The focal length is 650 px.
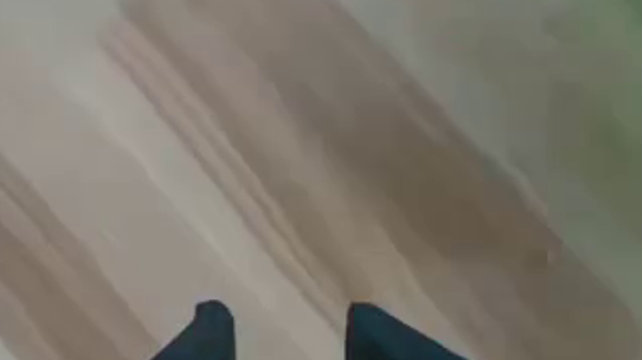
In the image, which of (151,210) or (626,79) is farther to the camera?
(151,210)

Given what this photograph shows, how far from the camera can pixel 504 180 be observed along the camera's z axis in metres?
0.176

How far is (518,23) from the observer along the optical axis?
6.68 inches

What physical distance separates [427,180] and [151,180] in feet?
0.268

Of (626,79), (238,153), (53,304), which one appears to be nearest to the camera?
(626,79)

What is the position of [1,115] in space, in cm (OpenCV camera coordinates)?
(-10.5, -2.1, 20.5)

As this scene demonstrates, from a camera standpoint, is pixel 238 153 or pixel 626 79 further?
pixel 238 153

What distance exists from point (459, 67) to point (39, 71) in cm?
12.6

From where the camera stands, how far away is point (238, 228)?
194mm

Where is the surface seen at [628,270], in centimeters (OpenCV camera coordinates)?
(7.6, 2.3, 17.3)

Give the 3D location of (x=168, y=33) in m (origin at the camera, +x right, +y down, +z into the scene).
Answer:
(-0.045, -0.043, 0.189)

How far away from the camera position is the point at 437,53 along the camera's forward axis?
17.5 centimetres

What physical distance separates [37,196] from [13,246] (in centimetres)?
2.2

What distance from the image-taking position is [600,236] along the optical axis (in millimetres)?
173

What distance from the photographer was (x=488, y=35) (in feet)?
0.563

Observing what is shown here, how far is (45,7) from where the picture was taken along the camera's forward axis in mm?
195

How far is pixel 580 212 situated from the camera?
0.173m

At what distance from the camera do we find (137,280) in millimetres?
204

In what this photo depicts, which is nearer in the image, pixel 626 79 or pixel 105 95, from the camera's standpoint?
pixel 626 79

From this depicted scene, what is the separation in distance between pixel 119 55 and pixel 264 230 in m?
0.068

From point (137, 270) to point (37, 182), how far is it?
0.148 ft

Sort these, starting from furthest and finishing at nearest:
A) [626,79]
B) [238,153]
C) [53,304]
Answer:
[53,304] > [238,153] > [626,79]
